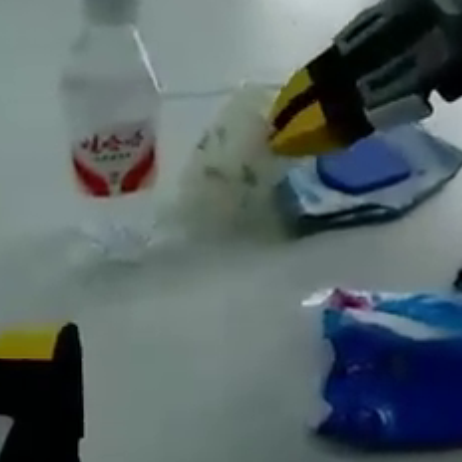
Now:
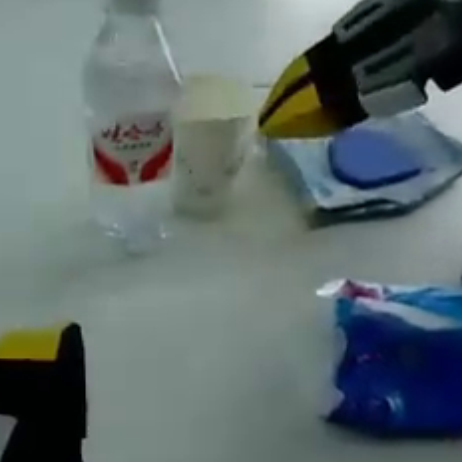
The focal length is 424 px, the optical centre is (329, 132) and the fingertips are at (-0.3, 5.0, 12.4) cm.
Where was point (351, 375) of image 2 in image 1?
[340, 387]
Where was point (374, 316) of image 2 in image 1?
[362, 327]
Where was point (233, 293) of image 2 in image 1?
[220, 304]
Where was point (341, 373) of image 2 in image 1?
[329, 385]
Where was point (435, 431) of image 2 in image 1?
[426, 442]
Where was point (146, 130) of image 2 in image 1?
[125, 140]
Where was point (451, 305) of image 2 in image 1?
[441, 314]
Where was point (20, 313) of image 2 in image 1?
[10, 318]
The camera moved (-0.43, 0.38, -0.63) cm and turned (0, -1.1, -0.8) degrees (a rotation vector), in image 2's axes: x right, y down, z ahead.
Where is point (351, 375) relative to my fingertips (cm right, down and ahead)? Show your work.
Same point in image 1: (340, 387)
Lens distortion: too large to triangulate
Depth ≈ 20.1 cm
Right of the camera ≈ 1.2 cm
Down from the camera ≈ 13.0 cm
From the fingertips = (right, down, depth) - fingertips = (1.2, 13.0, 20.1) - (-0.3, 5.0, 12.4) = (1.5, 8.0, 7.7) cm
Between the fingers? no
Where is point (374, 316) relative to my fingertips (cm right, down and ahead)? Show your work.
Same point in image 1: (362, 327)
Lens distortion: too large to triangulate
Depth ≈ 21.4 cm
Right of the camera ≈ 2.4 cm
Down from the camera ≈ 9.9 cm
From the fingertips = (right, down, depth) - fingertips = (2.4, 9.9, 21.4) - (-0.3, 5.0, 12.4) = (2.7, 4.9, 9.0) cm
Between the fingers? no
